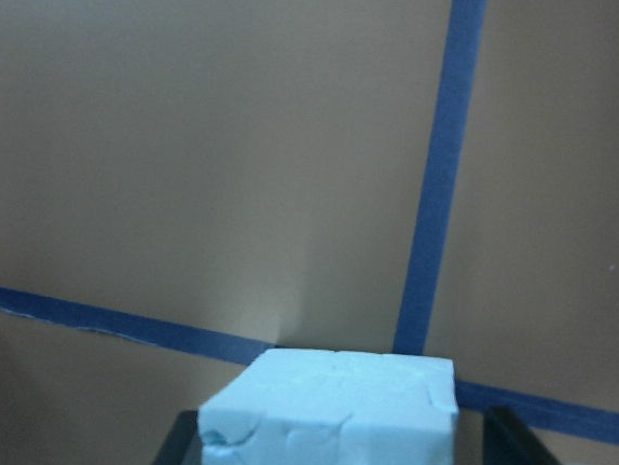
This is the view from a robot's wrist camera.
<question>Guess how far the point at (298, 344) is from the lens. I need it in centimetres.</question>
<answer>In this image, the depth of the point at (298, 344) is roughly 17.3 centimetres.</answer>
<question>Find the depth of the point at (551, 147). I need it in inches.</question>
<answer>The depth of the point at (551, 147) is 6.2 inches.</answer>
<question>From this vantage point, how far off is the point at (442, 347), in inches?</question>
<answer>Along the camera's viewing axis, the point at (442, 347) is 6.4 inches out.</answer>
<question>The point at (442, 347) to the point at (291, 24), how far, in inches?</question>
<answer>The distance from the point at (442, 347) to the point at (291, 24) is 4.8 inches.</answer>
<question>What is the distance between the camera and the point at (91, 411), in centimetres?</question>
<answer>The point at (91, 411) is at a depth of 19.1 centimetres.</answer>
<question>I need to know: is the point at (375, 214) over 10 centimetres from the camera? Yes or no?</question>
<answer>Yes</answer>
